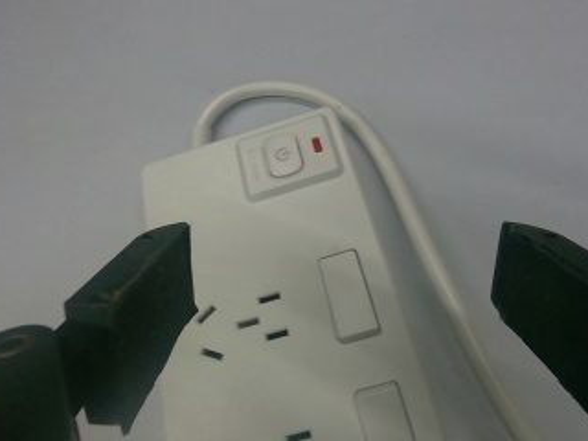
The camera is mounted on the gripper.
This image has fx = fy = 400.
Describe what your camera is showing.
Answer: A white power strip with sockets, switches and a small red indicator lies on a pale surface with its cable looping behind it, between two dark gripper fingers.
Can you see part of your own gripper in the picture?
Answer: Yes, dark gripper fingers are visible at the left and right edges.
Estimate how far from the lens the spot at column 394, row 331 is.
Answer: roughly 12.4 cm
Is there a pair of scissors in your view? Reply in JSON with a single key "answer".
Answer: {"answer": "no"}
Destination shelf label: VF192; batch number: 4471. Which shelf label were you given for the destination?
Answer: The destination shelf label is VF192.
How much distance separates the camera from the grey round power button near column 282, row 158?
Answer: roughly 15.3 cm
